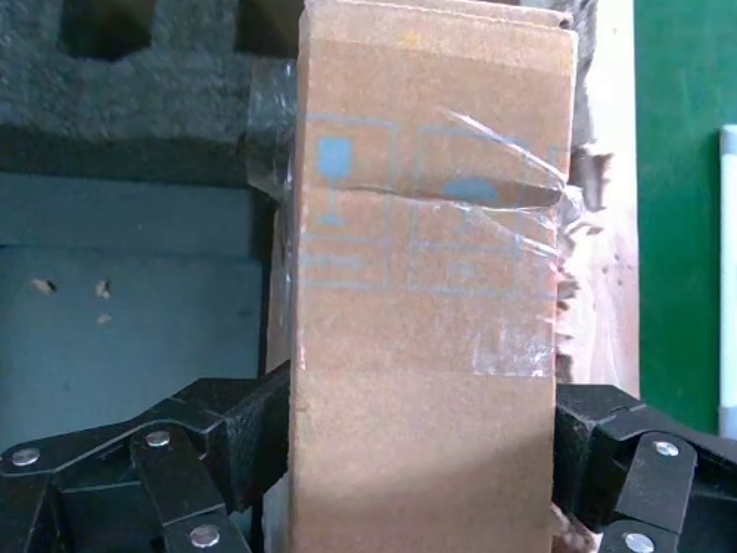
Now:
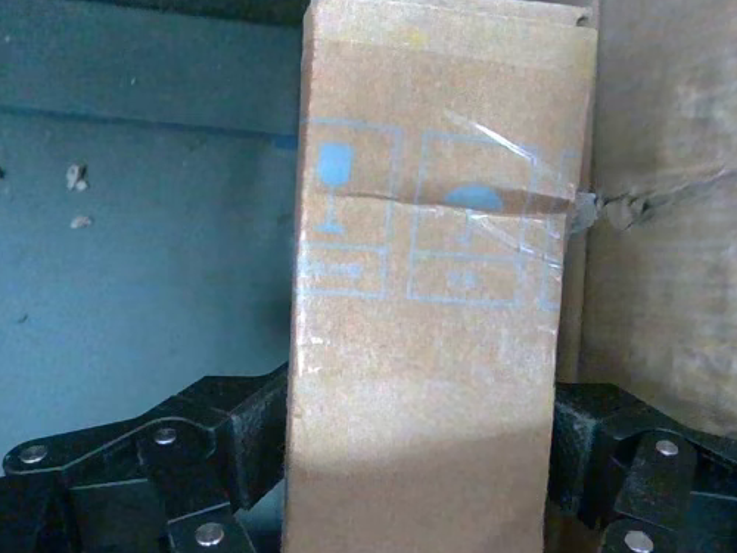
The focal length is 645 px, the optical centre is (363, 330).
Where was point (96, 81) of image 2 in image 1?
[118, 228]
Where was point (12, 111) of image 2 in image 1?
[62, 248]
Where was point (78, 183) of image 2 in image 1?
[104, 293]
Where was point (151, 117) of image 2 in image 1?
[153, 249]
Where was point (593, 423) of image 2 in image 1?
on the gripper
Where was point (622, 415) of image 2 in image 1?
on the gripper
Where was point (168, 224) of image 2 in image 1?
[165, 319]
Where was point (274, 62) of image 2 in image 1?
[236, 210]
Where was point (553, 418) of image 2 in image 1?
moved
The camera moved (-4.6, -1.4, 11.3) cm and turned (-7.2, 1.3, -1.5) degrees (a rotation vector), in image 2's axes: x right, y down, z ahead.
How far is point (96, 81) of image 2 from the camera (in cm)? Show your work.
Match in image 1: (118, 228)
Lens distortion: small
Without the rotation = (118, 228) rotated by (7.2, -1.3, 1.5) degrees = (98, 135)
Parallax in y = 135 - 81 = 54 px
Pixels from centre = 135 - 330 = -195 px
Depth = (focal length · move down - pixels from centre · move ahead) / parallax = (645 · (-1.4) - (-195) · 11.3) / 54 = (-903 - (-2203.5)) / 54 = 1300.5 / 54 = 24.1 cm
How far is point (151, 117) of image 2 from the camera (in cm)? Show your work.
Match in image 1: (153, 249)
Lens distortion: small
Without the rotation = (153, 249) rotated by (7.2, -1.3, 1.5) degrees = (135, 158)
Parallax in y = 158 - 117 = 41 px
Pixels from centre = 158 - 330 = -172 px
Depth = (focal length · move down - pixels from centre · move ahead) / parallax = (645 · (-1.4) - (-172) · 11.3) / 41 = (-903 - (-1943.6)) / 41 = 1040.6 / 41 = 25.4 cm
